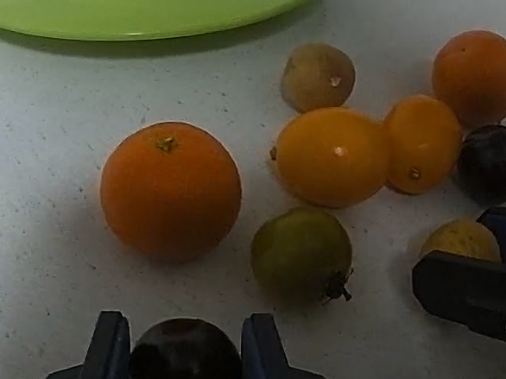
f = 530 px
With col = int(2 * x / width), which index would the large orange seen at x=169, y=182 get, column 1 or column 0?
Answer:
Column 0
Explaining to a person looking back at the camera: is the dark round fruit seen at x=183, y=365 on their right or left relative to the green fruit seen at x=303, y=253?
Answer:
Right
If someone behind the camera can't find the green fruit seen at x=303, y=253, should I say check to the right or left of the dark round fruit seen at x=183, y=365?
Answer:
Right
